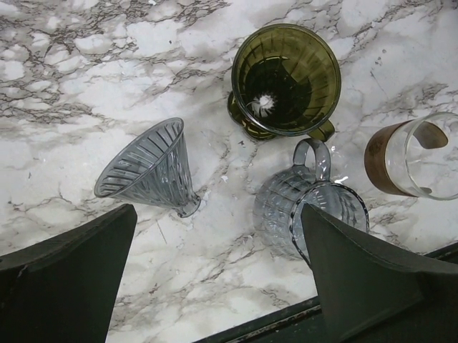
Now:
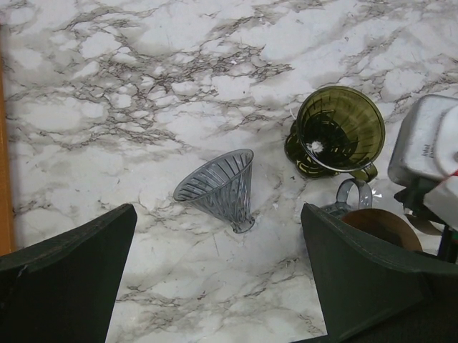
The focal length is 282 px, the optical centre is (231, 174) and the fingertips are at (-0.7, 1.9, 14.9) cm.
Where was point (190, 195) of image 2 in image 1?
[119, 182]
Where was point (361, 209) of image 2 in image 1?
[320, 179]
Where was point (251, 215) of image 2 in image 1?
[196, 194]
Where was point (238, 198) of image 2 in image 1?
[178, 176]
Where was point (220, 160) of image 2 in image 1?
[151, 133]
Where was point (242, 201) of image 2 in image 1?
[183, 180]
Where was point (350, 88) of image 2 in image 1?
[296, 26]
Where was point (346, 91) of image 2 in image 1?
[290, 29]
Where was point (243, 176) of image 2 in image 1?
[178, 150]
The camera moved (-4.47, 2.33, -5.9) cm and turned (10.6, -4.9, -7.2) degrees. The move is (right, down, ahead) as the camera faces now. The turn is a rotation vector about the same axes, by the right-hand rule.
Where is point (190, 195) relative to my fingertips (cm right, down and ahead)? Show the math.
Same point in image 1: (119, 182)
Lens distortion: small
Without the rotation = (119, 182) rotated by (-10.6, 4.9, 7.2) degrees = (141, 221)
Shift in x = 141 - 190 = -49 px
Pixels from centre = 141 - 231 = -90 px
Depth = (focal length * move right - pixels from centre * move ahead) / shift = (282 * (-4.47) - (-90) * (-5.9)) / (-49) = (-1260.54 - 531) / (-49) = -1791.54 / (-49) = 36.6 cm
Right of the camera = (x - centre x) * depth / focal length = (190 - 231) * 36.6 / 282 = -5.3 cm
Down from the camera = (y - centre y) * depth / focal length = (195 - 174) * 36.6 / 282 = 2.7 cm
Offset = (right, down, depth) - fingertips = (-5.3, 2.7, 36.6) - (-0.7, 1.9, 14.9) = (-4.6, 0.8, 21.7) cm
Between the fingers? no
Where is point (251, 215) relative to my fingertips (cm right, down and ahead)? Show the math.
Same point in image 1: (196, 194)
Lens distortion: small
Without the rotation = (196, 194) rotated by (-10.6, 4.9, 7.2) degrees = (214, 244)
Shift in x = 214 - 251 = -37 px
Pixels from centre = 214 - 231 = -17 px
Depth = (focal length * move right - pixels from centre * move ahead) / shift = (282 * (-4.47) - (-17) * (-5.9)) / (-37) = (-1260.54 - 100.3) / (-37) = -1360.84 / (-37) = 36.8 cm
Right of the camera = (x - centre x) * depth / focal length = (251 - 231) * 36.8 / 282 = 2.6 cm
Down from the camera = (y - centre y) * depth / focal length = (215 - 174) * 36.8 / 282 = 5.4 cm
Offset = (right, down, depth) - fingertips = (2.6, 5.4, 36.8) - (-0.7, 1.9, 14.9) = (3.3, 3.5, 21.9) cm
Between the fingers? no
